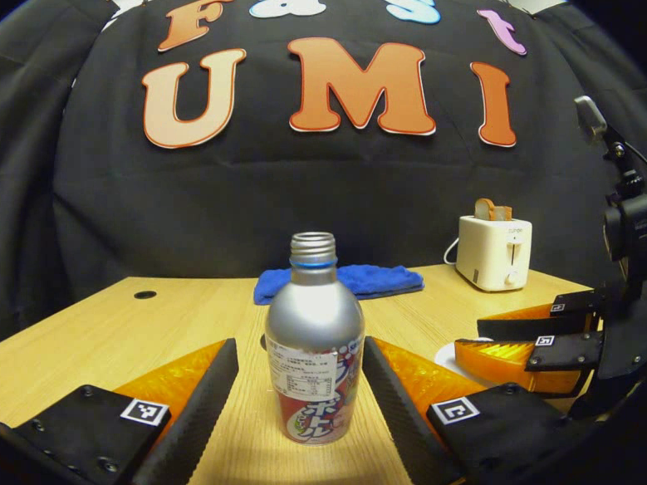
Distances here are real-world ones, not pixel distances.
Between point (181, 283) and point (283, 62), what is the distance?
0.660 metres

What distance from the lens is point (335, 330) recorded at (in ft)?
0.403

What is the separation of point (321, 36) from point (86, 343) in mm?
893

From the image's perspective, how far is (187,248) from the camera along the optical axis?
1.902 ft

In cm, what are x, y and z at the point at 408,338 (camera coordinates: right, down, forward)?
(11.7, 14.7, 32.6)

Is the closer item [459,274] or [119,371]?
[119,371]

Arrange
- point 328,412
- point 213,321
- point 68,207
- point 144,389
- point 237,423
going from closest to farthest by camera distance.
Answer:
point 144,389 < point 328,412 < point 237,423 < point 213,321 < point 68,207

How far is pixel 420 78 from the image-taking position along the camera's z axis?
1.739 feet

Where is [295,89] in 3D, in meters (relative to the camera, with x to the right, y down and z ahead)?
(-0.055, -0.400, 0.515)

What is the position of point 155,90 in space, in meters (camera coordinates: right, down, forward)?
(-0.437, -0.467, 0.493)

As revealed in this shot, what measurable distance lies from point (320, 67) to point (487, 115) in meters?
0.488

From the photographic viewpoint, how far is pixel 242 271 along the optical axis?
0.615 m

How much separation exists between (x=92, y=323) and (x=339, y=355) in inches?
17.24

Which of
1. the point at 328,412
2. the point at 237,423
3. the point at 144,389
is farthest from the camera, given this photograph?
the point at 237,423

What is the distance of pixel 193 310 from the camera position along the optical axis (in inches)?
16.51

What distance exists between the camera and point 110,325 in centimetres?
31.1

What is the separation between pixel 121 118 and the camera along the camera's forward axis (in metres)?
0.487

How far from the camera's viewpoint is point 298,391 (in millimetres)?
128

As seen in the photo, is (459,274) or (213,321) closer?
(213,321)

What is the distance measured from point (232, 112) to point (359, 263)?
511 mm

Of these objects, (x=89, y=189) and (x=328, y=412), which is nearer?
(x=328, y=412)

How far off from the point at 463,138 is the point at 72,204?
1089mm

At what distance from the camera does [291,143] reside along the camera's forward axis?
0.542m
